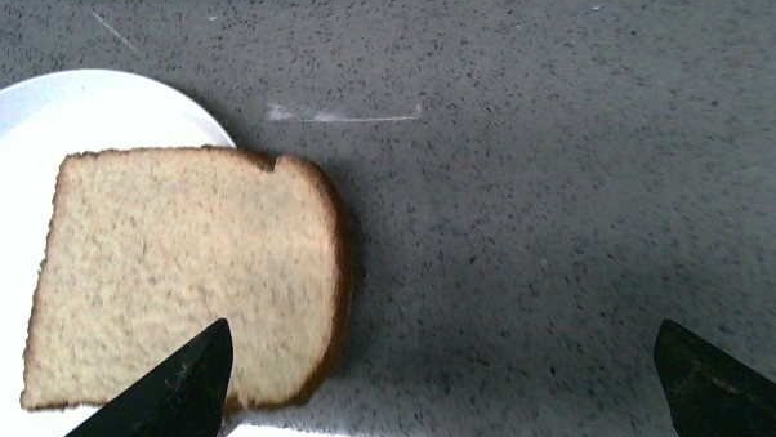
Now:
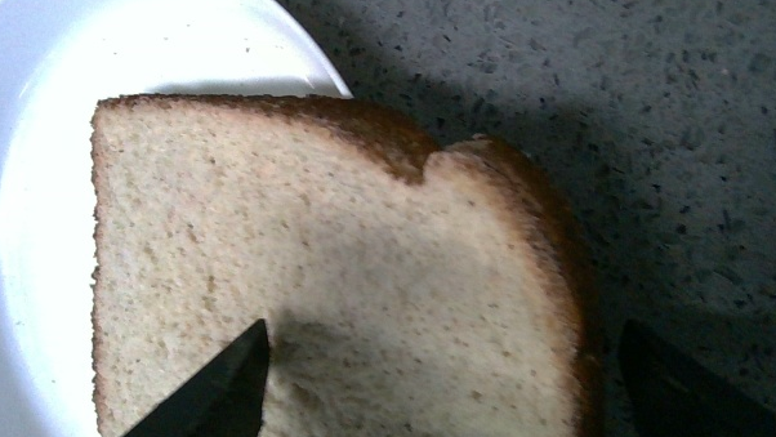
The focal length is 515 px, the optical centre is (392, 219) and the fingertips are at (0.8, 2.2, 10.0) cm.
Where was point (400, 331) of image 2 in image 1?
[261, 240]
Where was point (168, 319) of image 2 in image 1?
[106, 278]
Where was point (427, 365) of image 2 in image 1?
[274, 253]
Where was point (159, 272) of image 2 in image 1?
[102, 251]
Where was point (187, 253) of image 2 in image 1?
[128, 234]
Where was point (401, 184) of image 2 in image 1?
[264, 172]
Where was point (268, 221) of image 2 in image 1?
[189, 204]
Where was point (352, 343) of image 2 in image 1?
[236, 253]
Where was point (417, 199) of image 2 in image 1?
[270, 178]
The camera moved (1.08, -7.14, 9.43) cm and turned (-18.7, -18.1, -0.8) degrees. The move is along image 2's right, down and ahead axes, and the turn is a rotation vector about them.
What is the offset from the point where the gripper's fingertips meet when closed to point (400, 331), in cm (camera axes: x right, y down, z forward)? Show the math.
In image 1: (261, 240)
Lens distortion: small
Without the rotation = (261, 240) rotated by (18.7, 18.1, 0.8) degrees = (427, 68)
Parallax in y = 68 - 331 = -263 px
Pixels from centre = 68 - 219 = -151 px
Depth = (focal length * move down - pixels from centre * move ahead) / parallax = (515 * (-7.14) - (-151) * 9.43) / (-263) = (-3677.1 - (-1423.93)) / (-263) = -2253.17 / (-263) = 8.6 cm
Right of the camera = (x - centre x) * depth / focal length = (400 - 392) * 8.6 / 515 = 0.1 cm
Down from the camera = (y - centre y) * depth / focal length = (331 - 219) * 8.6 / 515 = 1.9 cm
Offset = (right, down, depth) - fingertips = (0.1, 1.9, 8.6) - (0.8, 2.2, 10.0) = (-0.7, -0.3, -1.4) cm
If I closed now, would that point be between the fingertips? maybe
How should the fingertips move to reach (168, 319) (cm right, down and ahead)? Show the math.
In image 1: (106, 278)
Lens distortion: small
Without the rotation = (106, 278) rotated by (18.7, 18.1, 0.8) degrees = (291, 107)
Parallax in y = 107 - 319 = -212 px
Pixels from centre = 107 - 219 = -112 px
Depth = (focal length * move down - pixels from centre * move ahead) / parallax = (515 * (-7.14) - (-112) * 9.43) / (-212) = (-3677.1 - (-1056.16)) / (-212) = -2620.94 / (-212) = 12.4 cm
Right of the camera = (x - centre x) * depth / focal length = (168 - 392) * 12.4 / 515 = -5.4 cm
Down from the camera = (y - centre y) * depth / focal length = (319 - 219) * 12.4 / 515 = 2.4 cm
Offset = (right, down, depth) - fingertips = (-5.4, 2.4, 12.4) - (0.8, 2.2, 10.0) = (-6.2, 0.2, 2.4) cm
If I closed now, would that point be between the fingertips? no
